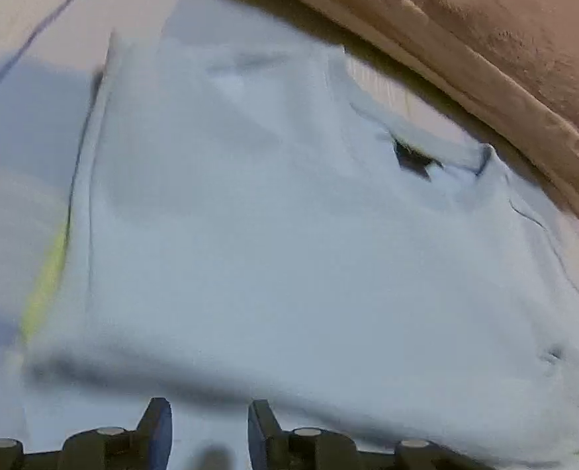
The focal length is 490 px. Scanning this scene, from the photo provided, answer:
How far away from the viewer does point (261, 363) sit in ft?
0.709

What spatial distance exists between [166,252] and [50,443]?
0.105 meters

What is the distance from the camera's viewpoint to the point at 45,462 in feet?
0.268

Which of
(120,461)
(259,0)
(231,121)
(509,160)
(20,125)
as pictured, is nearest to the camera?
(120,461)

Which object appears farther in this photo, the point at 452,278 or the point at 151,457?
the point at 452,278

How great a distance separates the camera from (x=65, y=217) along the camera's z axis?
21.4 centimetres

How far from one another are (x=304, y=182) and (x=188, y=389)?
158mm

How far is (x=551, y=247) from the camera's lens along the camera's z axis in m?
0.454

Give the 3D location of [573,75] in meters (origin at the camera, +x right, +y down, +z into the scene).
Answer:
(0.317, -0.182, 0.458)

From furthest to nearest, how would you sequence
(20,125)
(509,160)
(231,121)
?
(509,160) > (231,121) > (20,125)

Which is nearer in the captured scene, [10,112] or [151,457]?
[151,457]

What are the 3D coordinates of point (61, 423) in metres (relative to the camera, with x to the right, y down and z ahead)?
(-0.085, 0.070, 0.161)

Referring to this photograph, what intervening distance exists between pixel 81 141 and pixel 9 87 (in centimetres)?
5.9

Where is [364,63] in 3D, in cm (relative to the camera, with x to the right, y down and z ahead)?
(7.3, -16.1, 43.8)

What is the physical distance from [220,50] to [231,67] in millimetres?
17

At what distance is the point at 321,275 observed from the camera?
0.887ft

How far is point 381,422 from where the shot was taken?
23.0cm

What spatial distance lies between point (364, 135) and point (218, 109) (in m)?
0.126

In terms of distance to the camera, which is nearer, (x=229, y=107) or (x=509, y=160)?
(x=229, y=107)

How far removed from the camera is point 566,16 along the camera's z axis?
47.0cm

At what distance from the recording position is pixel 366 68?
43.7 cm

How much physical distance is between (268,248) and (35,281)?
0.121 meters

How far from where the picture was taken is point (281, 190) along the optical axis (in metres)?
0.290
